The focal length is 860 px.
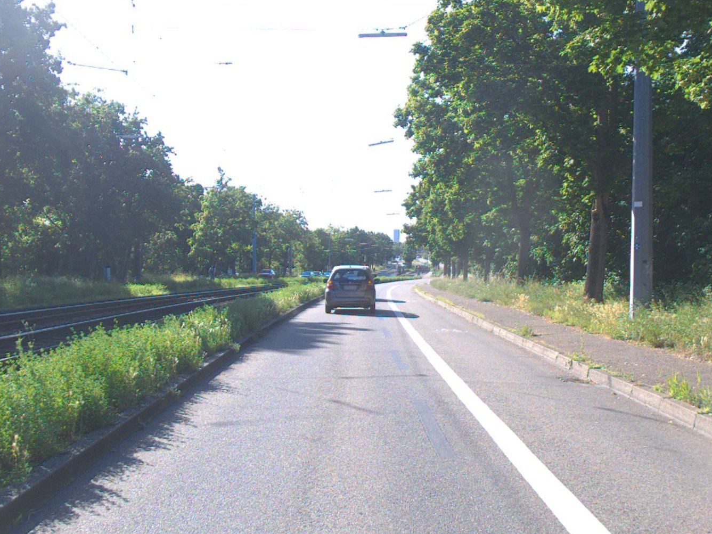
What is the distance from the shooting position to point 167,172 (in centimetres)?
6104

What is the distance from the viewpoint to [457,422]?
8383 millimetres

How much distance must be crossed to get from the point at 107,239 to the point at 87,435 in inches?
2000

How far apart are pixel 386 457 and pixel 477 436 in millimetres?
1202

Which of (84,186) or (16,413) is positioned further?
(84,186)

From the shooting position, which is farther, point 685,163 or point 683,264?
point 683,264

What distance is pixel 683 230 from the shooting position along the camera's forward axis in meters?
29.0

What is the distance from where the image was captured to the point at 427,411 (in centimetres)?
900

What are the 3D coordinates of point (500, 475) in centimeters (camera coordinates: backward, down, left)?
(-626, 145, -106)

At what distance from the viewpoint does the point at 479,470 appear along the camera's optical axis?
641 centimetres

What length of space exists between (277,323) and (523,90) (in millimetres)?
8445

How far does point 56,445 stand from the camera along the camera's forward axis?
620 centimetres

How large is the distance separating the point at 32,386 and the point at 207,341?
7046 millimetres

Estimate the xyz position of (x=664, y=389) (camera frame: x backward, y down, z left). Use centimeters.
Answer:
(-1014, 139, -366)

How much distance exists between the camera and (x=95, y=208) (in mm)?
57571

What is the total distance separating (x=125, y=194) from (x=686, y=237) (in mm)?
37349

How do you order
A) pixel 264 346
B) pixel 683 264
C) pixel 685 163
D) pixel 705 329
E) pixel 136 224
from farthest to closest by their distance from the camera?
pixel 136 224 → pixel 683 264 → pixel 685 163 → pixel 264 346 → pixel 705 329

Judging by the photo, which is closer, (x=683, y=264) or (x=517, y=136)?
(x=517, y=136)

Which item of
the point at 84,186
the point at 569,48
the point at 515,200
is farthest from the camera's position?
the point at 84,186

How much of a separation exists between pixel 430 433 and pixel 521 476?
5.59ft

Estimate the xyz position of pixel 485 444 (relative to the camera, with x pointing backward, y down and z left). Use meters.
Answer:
(-7.41, 1.46, -1.12)

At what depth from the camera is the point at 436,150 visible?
34399mm

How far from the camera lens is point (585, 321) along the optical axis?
66.7 ft
